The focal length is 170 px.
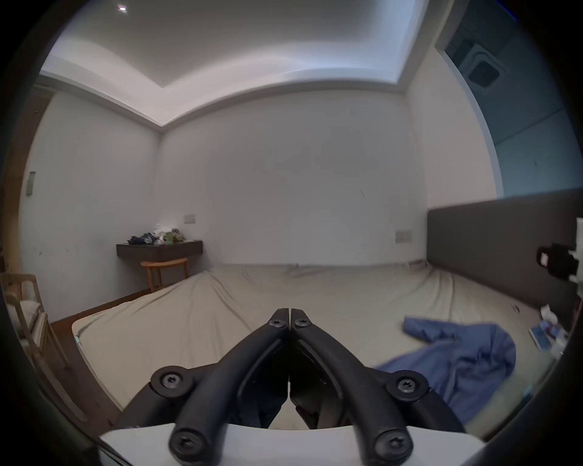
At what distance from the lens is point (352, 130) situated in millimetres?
1405

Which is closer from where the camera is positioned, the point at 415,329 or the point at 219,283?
the point at 415,329

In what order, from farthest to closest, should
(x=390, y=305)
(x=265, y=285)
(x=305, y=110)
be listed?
(x=305, y=110) → (x=265, y=285) → (x=390, y=305)

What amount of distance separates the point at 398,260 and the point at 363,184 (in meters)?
0.765

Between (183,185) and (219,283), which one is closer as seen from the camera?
(219,283)

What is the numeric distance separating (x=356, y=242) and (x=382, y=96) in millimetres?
1650

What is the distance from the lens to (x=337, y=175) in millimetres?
1453

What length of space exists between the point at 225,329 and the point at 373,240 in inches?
52.95

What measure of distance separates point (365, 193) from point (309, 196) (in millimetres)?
507

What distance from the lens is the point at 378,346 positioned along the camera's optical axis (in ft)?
1.326

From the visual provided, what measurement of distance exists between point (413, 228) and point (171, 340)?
1.837 metres

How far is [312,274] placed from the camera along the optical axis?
1.233 metres

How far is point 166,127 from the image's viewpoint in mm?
1733

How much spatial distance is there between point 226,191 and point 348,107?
1529 mm

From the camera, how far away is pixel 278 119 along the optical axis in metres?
1.523

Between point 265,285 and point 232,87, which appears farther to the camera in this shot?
point 232,87

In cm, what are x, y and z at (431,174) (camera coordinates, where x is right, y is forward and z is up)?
(128.5, 119.3, 54.8)

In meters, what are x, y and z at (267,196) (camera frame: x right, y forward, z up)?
(-0.226, 1.568, 0.348)

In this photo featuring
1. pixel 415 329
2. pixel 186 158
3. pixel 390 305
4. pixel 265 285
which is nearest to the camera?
pixel 415 329

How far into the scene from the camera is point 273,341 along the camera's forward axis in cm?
7.4

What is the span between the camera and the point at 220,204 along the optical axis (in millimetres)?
1655

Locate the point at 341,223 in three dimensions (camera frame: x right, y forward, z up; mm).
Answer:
(436, 1467, 89)

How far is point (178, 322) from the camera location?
20.99 inches
